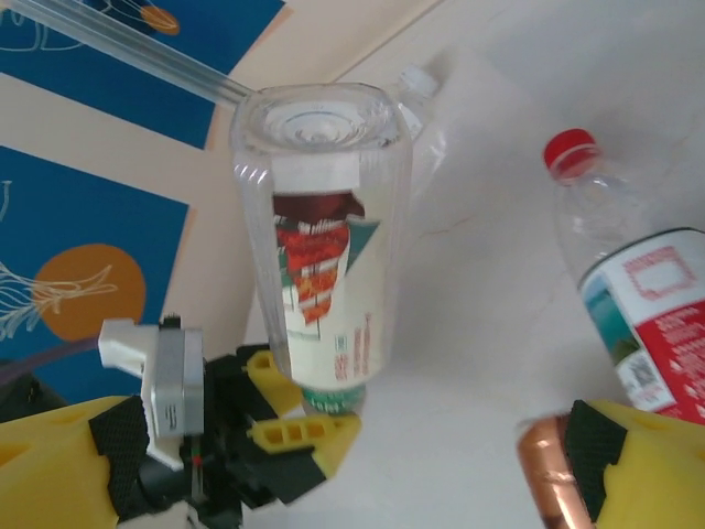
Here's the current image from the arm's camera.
Q1. Seen from the wrist camera, is moving the held bottle @ 325,254 toward the red-capped bottle @ 644,309 a move to the right or to the left?
A1. Right.

Q2. If the gripper travels 130 mm the way it's pointing, do its fingertips stop short of the point level with the held bottle @ 325,254?
A2. No.

